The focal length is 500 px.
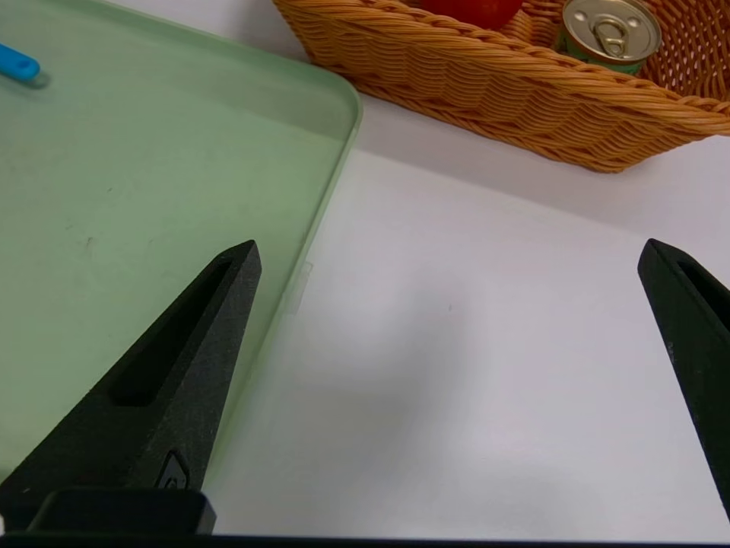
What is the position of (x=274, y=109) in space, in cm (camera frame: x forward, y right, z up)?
(31.6, -5.6, 10.4)

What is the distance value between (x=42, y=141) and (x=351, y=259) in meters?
0.19

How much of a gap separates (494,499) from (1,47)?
0.36m

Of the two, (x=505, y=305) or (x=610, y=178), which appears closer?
(x=505, y=305)

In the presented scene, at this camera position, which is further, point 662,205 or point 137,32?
point 137,32

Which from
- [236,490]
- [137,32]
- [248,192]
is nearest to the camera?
[236,490]

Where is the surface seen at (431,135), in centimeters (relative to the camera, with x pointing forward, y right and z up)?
(32.0, 4.4, 9.0)

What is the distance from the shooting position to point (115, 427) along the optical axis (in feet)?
0.23

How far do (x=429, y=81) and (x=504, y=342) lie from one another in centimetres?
15.7

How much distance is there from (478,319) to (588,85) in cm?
12.9

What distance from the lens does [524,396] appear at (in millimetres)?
246

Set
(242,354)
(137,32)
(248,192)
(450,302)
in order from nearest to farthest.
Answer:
1. (242,354)
2. (450,302)
3. (248,192)
4. (137,32)

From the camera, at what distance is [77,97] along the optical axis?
306 mm

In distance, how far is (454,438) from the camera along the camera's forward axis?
234 mm

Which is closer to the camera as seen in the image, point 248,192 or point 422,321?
point 422,321

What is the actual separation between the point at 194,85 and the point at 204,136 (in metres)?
0.04

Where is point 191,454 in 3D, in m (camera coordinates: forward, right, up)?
(0.080, -0.027, -0.029)

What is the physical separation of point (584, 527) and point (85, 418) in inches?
8.92

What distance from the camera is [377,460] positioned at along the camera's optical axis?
22.7 centimetres

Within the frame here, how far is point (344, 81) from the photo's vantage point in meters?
0.31

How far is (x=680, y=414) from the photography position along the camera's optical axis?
0.25 m

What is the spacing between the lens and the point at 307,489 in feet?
0.72

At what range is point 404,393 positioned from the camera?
242mm
